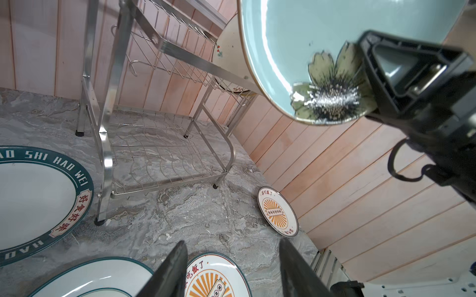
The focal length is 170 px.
sideways offset the lettered plate at x=47, y=187 vs gripper
I need it in inches. A rough figure will do. -> I need to move sideways to line up with the lettered plate at x=47, y=187, and the move is 13 inches left.
If the gripper moves 3 inches in the direction it points, is it still short of the lettered plate at x=47, y=187, or not? Yes or no? -> yes
